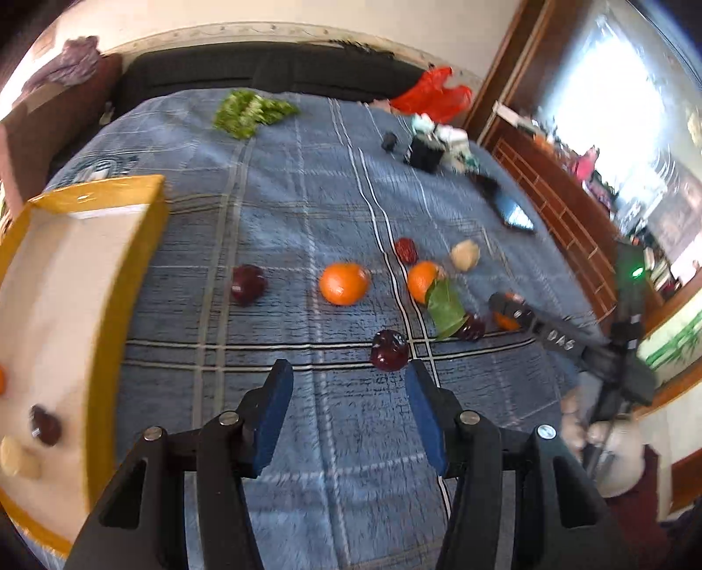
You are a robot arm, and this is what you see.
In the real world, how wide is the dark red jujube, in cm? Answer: 2.7
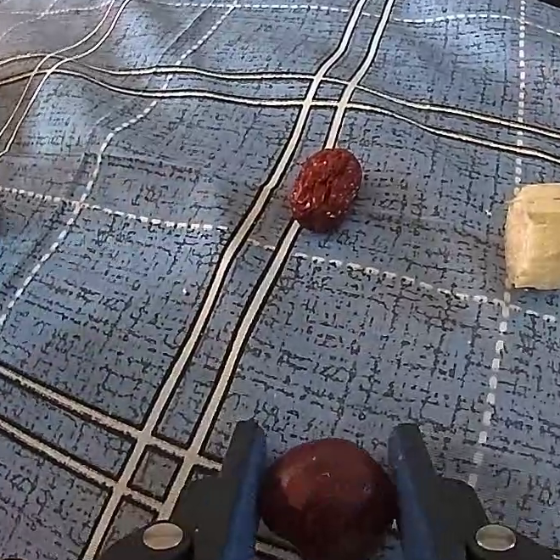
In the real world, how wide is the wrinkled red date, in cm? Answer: 2.0
